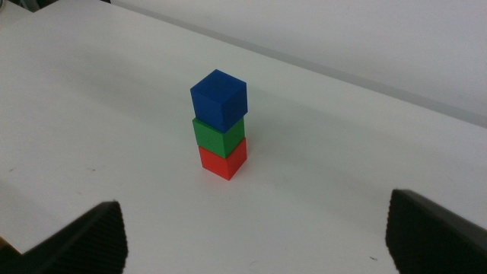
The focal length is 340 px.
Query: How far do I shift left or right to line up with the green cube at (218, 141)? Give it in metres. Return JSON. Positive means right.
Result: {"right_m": -0.038}
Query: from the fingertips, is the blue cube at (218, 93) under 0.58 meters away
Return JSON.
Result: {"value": true}
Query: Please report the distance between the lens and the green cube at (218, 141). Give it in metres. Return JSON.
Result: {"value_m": 0.448}
